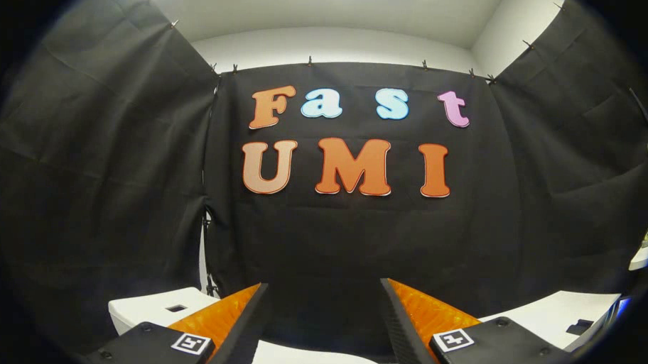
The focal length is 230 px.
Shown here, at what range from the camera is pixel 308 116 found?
1329 mm

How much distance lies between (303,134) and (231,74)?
87.4 centimetres

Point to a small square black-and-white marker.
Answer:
[192,343]

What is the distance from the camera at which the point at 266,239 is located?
120.7 cm

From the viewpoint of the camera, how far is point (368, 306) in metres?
1.033

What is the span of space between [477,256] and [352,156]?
3.103 ft

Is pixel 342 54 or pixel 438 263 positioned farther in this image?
pixel 342 54

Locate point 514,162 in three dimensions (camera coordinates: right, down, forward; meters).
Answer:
(1.165, -0.152, 1.076)

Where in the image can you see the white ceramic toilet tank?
(149, 306)

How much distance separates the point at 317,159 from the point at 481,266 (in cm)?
115.0

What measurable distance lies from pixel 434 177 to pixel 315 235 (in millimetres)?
722

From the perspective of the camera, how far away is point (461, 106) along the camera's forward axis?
4.002ft

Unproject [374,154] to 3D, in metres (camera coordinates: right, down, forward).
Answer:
(0.270, -0.171, 1.212)

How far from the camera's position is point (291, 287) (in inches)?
44.44

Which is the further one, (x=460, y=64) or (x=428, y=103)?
(x=460, y=64)

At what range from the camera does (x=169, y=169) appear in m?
1.079

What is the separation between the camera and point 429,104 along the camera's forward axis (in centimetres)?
122.9

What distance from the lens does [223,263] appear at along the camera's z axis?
4.178 feet
